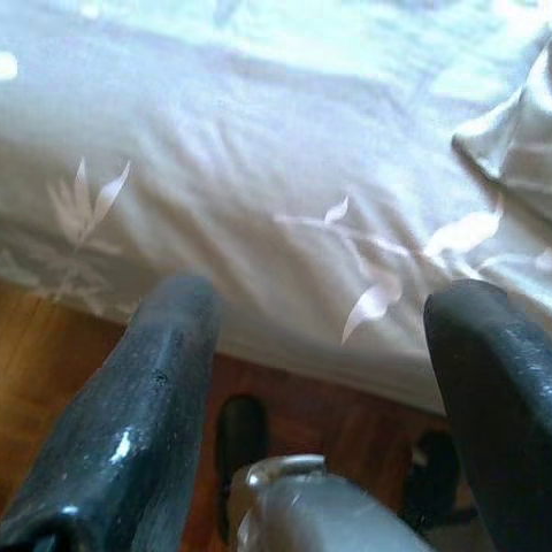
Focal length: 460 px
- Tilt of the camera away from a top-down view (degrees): 9°
